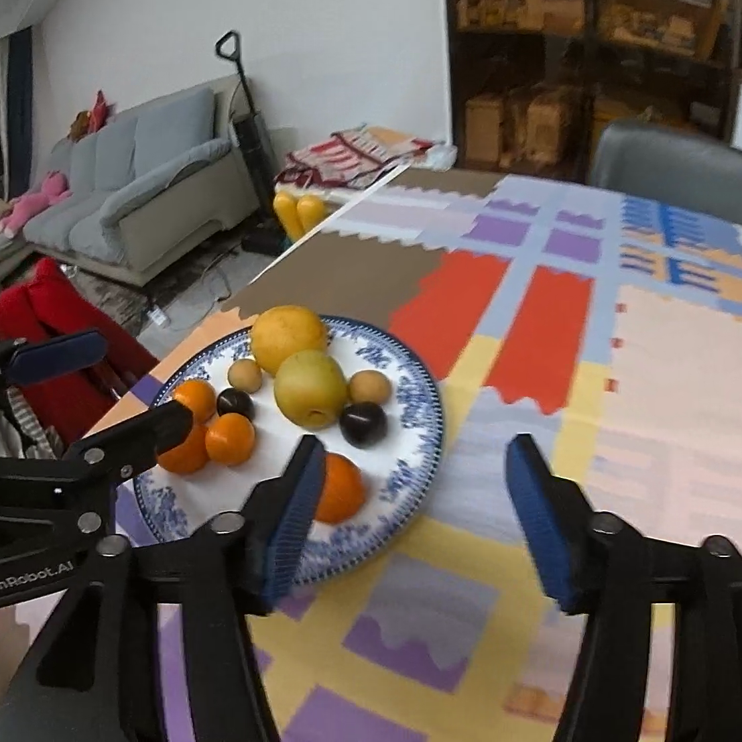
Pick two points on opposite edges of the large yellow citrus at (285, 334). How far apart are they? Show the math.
Physical size ≈ 5.3 cm
Opposite edges: (251, 353), (319, 317)
Size in pixels = √((319 − 251)² + (353 − 317)²) = 77 px
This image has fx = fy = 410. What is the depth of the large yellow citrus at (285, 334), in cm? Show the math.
Depth = focal length × physical size ÷ size in pixels = 410 × 5.3 ÷ 77 = 28.2 cm
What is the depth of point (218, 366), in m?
0.29
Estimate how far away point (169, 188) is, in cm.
146.4
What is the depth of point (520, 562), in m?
0.18
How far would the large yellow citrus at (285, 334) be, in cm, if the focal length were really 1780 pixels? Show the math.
Depth = focal length × physical size ÷ size in pixels = 1780 × 5.3 ÷ 77 = 122.5 cm
